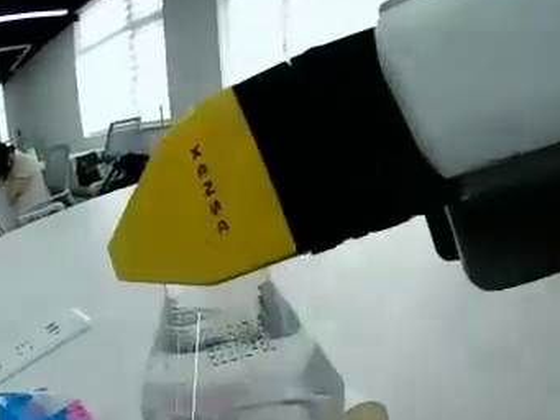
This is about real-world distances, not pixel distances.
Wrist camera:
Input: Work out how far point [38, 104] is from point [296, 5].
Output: About 4.14 m, straight-line.
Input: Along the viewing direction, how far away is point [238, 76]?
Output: I'd say 2.80 m.
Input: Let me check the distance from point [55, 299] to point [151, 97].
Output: Just about 3.43 m.
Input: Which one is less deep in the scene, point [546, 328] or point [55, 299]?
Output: Point [55, 299], I think.
